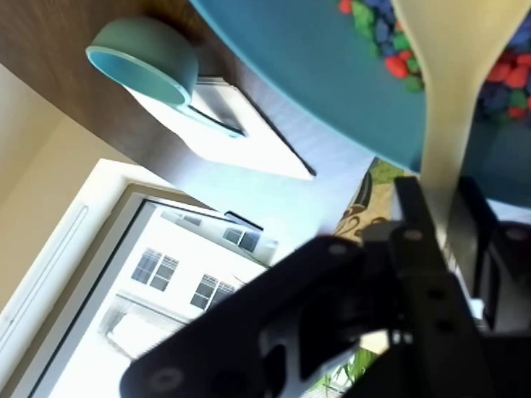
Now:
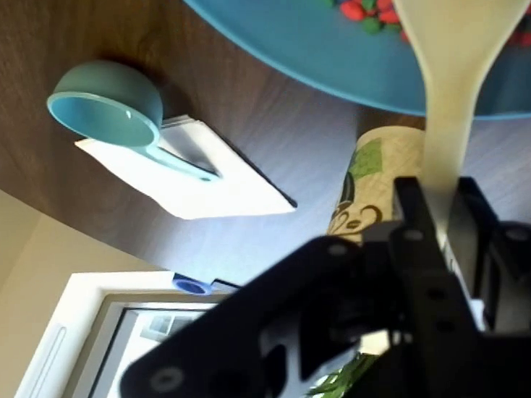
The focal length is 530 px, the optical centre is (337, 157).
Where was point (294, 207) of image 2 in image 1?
[312, 175]
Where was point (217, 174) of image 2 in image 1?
[243, 132]
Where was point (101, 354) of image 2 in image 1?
[117, 237]
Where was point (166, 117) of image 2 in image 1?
[201, 75]
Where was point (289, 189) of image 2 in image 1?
[310, 160]
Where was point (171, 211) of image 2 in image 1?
[195, 151]
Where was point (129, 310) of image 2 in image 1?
[148, 201]
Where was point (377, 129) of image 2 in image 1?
hidden
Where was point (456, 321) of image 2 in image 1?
on the gripper
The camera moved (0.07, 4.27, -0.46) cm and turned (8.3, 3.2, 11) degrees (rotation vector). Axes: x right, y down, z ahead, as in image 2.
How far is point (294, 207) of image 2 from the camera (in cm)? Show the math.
In image 1: (312, 175)
Lens distortion: small
Corrected for the turn = (312, 175) rotated by (-8.3, -3.2, -11) degrees = (293, 260)
Parallax in y = 260 − 207 = 53 px
Pixels from centre = 260 − 157 = 103 px
Depth = (focal length × move down − pixels from centre × move ahead) / parallax = (530 × 4.27 − 103 × (-0.46)) / 53 = (2263.1 − (-47.38)) / 53 = 2310.48 / 53 = 43.6 cm
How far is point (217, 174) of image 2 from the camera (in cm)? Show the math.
In image 1: (243, 132)
Lens distortion: small
Corrected for the turn = (243, 132) rotated by (-8.3, -3.2, -11) degrees = (216, 230)
Parallax in y = 230 − 174 = 56 px
Pixels from centre = 230 − 157 = 73 px
Depth = (focal length × move down − pixels from centre × move ahead) / parallax = (530 × 4.27 − 73 × (-0.46)) / 56 = (2263.1 − (-33.58)) / 56 = 2296.68 / 56 = 41.0 cm
